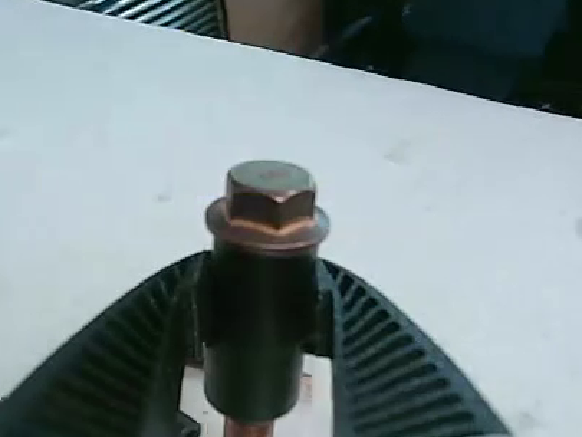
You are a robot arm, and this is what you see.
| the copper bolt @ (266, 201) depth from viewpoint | 0.117 m |
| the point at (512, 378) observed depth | 0.298 m |
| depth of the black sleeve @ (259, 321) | 0.123 m |
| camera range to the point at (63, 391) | 0.093 m |
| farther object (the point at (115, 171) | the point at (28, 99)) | the point at (28, 99) |
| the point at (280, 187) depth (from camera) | 0.118 m |
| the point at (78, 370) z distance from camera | 0.097 m |
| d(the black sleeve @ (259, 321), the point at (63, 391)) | 0.041 m |
